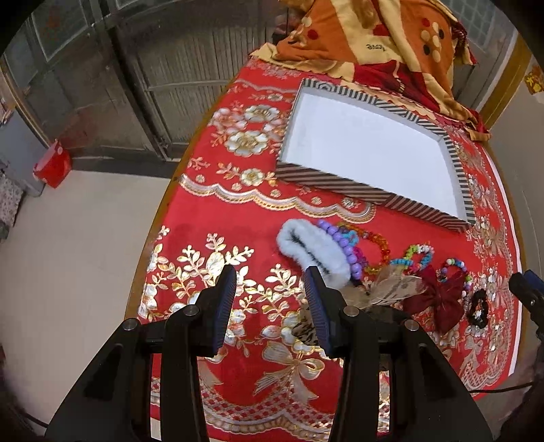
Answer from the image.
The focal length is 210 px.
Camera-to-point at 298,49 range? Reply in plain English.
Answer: Estimated at 41.3 cm.
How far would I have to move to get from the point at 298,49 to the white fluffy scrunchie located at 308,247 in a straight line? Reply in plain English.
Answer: Around 53.6 cm, point to point.
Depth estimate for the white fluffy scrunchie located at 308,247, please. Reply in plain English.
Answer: 18.5 cm.
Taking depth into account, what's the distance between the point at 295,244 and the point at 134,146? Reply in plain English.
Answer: Approximately 145.8 cm.
